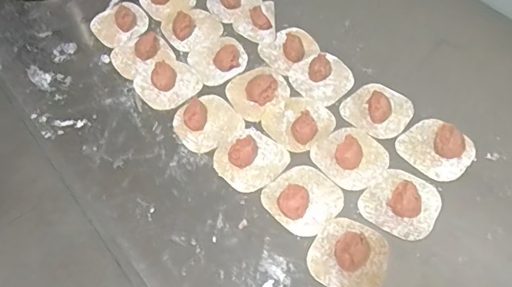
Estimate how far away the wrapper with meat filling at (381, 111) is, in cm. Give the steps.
Edge pixels: (346, 98), (402, 131)
Real span ≈ 8.2 cm
Apparent span = sqrt((402 - 346)^2 + (131 - 98)^2) = 65 px
Focal length ≈ 470 px
Distance = focal length * real span / apparent span = 470 * 8.2 / 65 = 59.3 cm
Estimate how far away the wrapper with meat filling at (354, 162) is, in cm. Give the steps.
Edge pixels: (328, 136), (375, 180)
Real span ≈ 7.5 cm
Apparent span = sqrt((375 - 328)^2 + (180 - 136)^2) = 64 px
Distance = focal length * real span / apparent span = 470 * 7.5 / 64 = 55.1 cm
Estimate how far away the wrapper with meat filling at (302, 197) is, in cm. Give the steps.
Edge pixels: (272, 182), (321, 230)
Real span ≈ 7.6 cm
Apparent span = sqrt((321 - 272)^2 + (230 - 182)^2) = 69 px
Distance = focal length * real span / apparent span = 470 * 7.6 / 69 = 51.8 cm
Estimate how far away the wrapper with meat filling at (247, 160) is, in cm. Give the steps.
Edge pixels: (271, 139), (227, 183)
Real span ≈ 7.2 cm
Apparent span = sqrt((271 - 227)^2 + (183 - 139)^2) = 62 px
Distance = focal length * real span / apparent span = 470 * 7.2 / 62 = 54.6 cm
